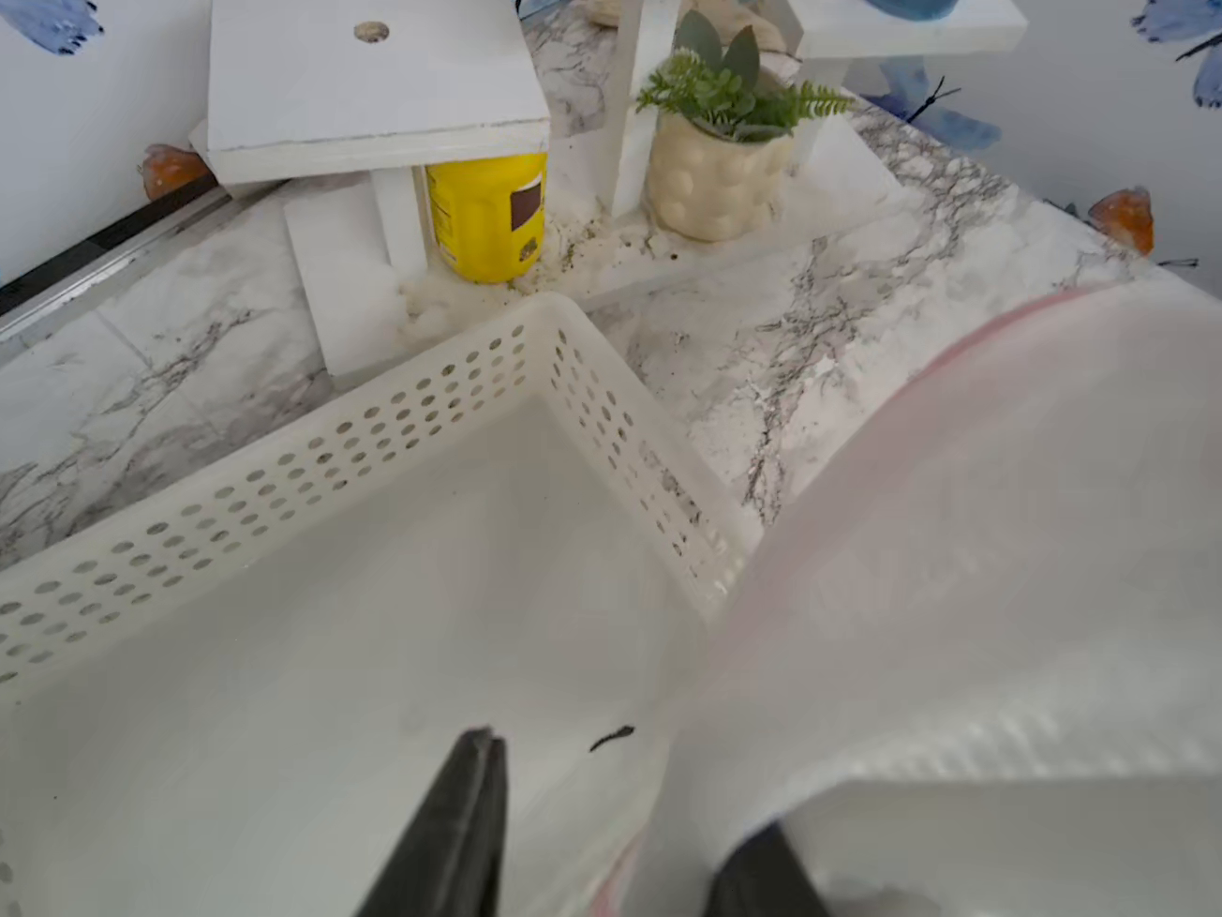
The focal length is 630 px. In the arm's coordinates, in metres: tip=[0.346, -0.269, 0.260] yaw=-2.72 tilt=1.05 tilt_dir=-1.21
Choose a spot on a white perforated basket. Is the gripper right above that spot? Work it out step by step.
White perforated basket: at (131, 753)
Where the gripper would land: (538, 814)
Error right in the picture ≈ -0.188 m
Error up in the picture ≈ 0.023 m
Picture right, in the arm's axes = (cos(yaw), sin(yaw)) = (cos(-2.72), sin(-2.72)) = (-0.912, -0.409)
Picture up, in the arm's axes = (-sin(yaw), cos(yaw)) = (0.409, -0.912)
Move = error right × picture right + error up × picture up = -0.188 × (-0.912, -0.409) + 0.023 × (0.409, -0.912) = (0.181, 0.056) m
Goal = tip + move = (0.346, -0.269) + (0.181, 0.056) = (0.527, -0.213) m
Length of the move = √(0.181² + 0.056²) = 0.189 m
Lined up (within 0.02 m)? 0.189 ≥ 0.02, so no
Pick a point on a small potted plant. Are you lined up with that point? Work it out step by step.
Small potted plant: at (731, 116)
Where the gripper would land: (538, 814)
Error right in the picture ≈ 0.106 m
Error up in the picture ≈ 0.346 m
Picture right, in the arm's axes = (cos(yaw), sin(yaw)) = (cos(-2.72), sin(-2.72)) = (-0.912, -0.409)
Picture up, in the arm's axes = (-sin(yaw), cos(yaw)) = (0.409, -0.912)
Move = error right × picture right + error up × picture up = 0.106 × (-0.912, -0.409) + 0.346 × (0.409, -0.912) = (0.045, -0.359) m
Goal = tip + move = (0.346, -0.269) + (0.045, -0.359) = (0.391, -0.628) m
Length of the move = √(0.045² + (-0.359)²) = 0.362 m
Lined up (within 0.02 m)? 0.362 ≥ 0.02, so no
